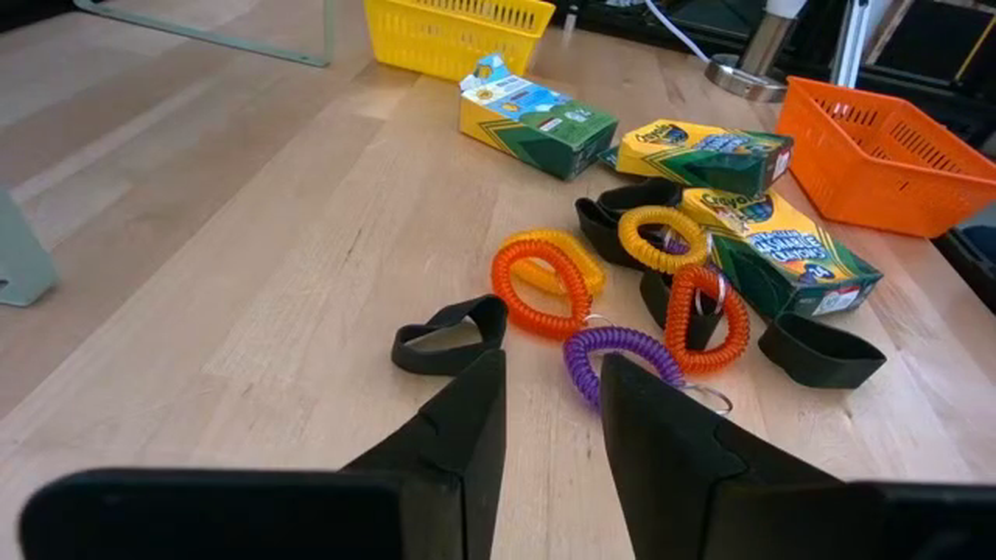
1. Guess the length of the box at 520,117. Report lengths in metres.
0.133 metres.
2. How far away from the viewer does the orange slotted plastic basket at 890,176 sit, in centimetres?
40.6 centimetres.
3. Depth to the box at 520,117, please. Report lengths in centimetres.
41.0 centimetres.
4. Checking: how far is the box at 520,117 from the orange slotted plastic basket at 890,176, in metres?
0.306 metres.
